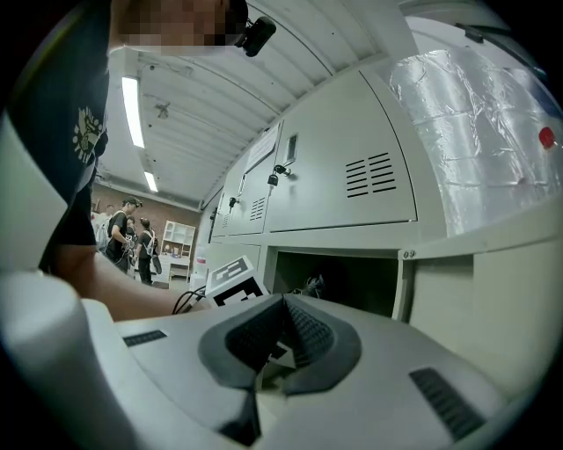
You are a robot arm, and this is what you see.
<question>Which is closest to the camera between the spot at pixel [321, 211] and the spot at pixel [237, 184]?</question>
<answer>The spot at pixel [321, 211].</answer>
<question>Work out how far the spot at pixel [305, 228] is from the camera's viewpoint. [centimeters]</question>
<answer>22.6 cm.</answer>
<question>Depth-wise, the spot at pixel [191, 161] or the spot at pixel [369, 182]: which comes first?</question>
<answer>The spot at pixel [369, 182].</answer>
